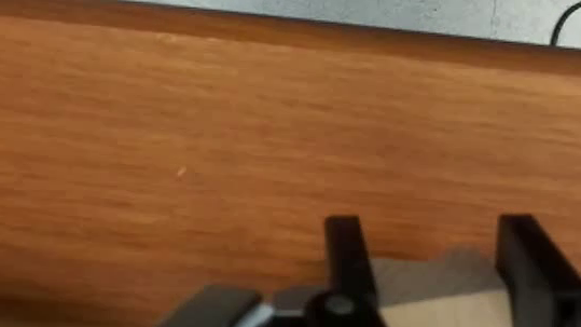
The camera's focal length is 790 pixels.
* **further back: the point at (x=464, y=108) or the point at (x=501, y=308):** point at (x=464, y=108)
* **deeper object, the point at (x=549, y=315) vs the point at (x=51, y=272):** point at (x=51, y=272)
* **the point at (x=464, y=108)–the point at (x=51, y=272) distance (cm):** 11.5
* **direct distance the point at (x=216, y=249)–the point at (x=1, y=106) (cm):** 6.6
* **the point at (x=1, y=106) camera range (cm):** 20.5
